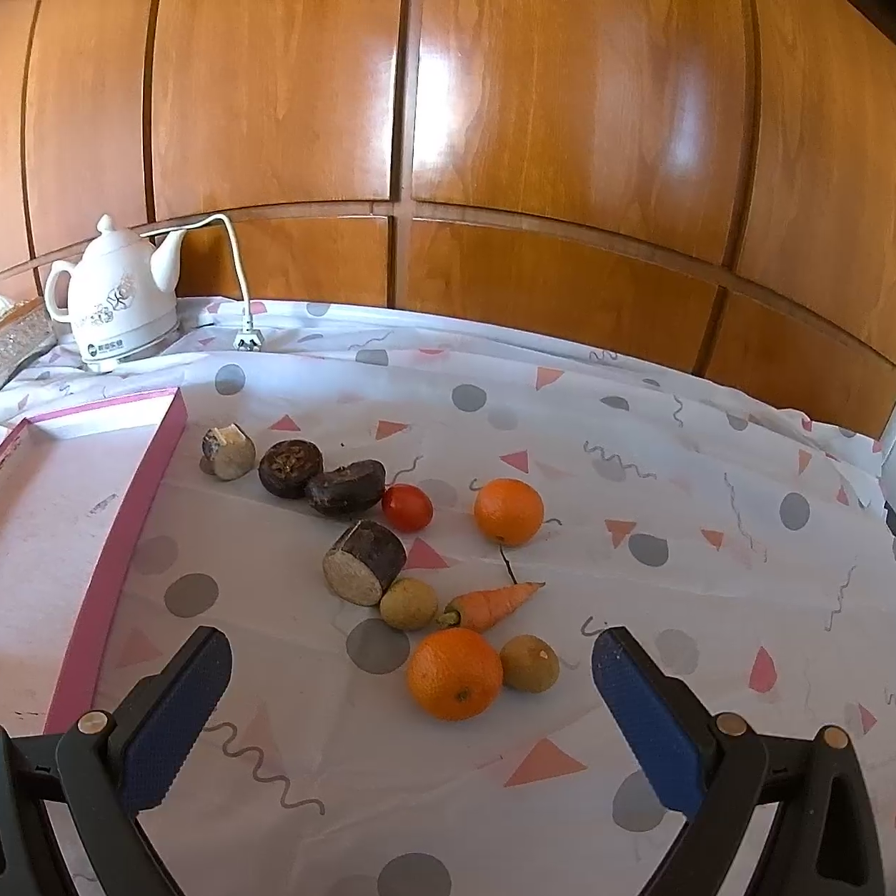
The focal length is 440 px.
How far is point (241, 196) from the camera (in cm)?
43.6
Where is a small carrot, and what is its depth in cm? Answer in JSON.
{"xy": [477, 611], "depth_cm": 20.4}
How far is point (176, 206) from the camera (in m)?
0.45
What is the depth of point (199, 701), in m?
0.09
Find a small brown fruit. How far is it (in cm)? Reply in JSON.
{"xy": [529, 659], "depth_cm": 17.8}
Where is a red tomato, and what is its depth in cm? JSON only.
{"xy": [406, 504], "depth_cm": 25.4}
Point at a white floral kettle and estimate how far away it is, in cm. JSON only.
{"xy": [120, 291], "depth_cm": 39.6}
